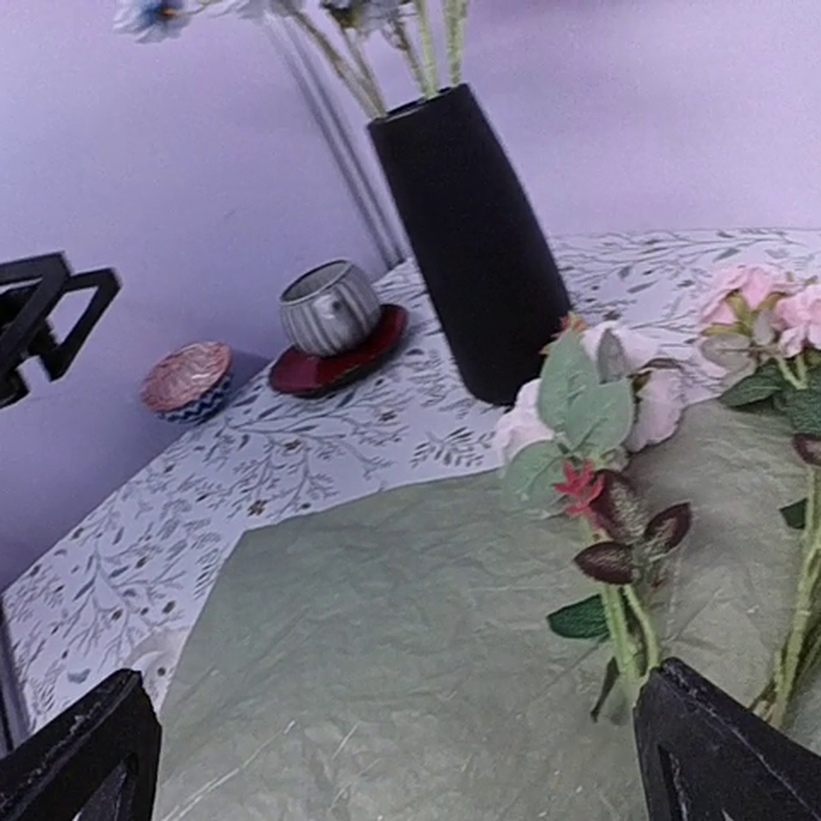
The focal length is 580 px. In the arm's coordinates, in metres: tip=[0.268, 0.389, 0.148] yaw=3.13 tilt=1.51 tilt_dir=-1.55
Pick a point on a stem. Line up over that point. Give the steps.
Stem: at (628, 590)
Spot straight below the gripper: below the image
Gap right in the image ≈ 0.054 m
Gap up in the image ≈ 0.093 m
Image right, in the arm's axes = (cos(yaw), sin(yaw)) = (cos(3.13), sin(3.13)) = (-1.000, 0.012)
Image up, in the arm's axes = (-sin(yaw), cos(yaw)) = (-0.012, -1.000)
Move = gap right · image right + gap up · image up = 0.054 · (-1.000, 0.012) + 0.093 · (-0.012, -1.000) = (-0.055, -0.092) m
New position = tip + move = (0.268, 0.389) + (-0.055, -0.092) = (0.213, 0.297) m
Distance to move = √((-0.055)² + (-0.092)²) = 0.107 m
Lined up before the move (within 0.02 m)? 0.107 ≥ 0.02, so no
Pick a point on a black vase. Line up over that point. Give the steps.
Black vase: at (479, 247)
Spot straight below the gripper: below the image
Gap right in the image ≈ 0.055 m
Gap up in the image ≈ 0.295 m
Image right, in the arm's axes = (cos(yaw), sin(yaw)) = (cos(3.13), sin(3.13)) = (-1.000, 0.012)
Image up, in the arm's axes = (-sin(yaw), cos(yaw)) = (-0.012, -1.000)
Move = gap right · image right + gap up · image up = 0.055 · (-1.000, 0.012) + 0.295 · (-0.012, -1.000) = (-0.059, -0.294) m
New position = tip + move = (0.268, 0.389) + (-0.059, -0.294) = (0.209, 0.095) m
Distance to move = √((-0.059)² + (-0.294)²) = 0.300 m
Lined up before the move (within 0.02 m)? 0.300 ≥ 0.02, so no
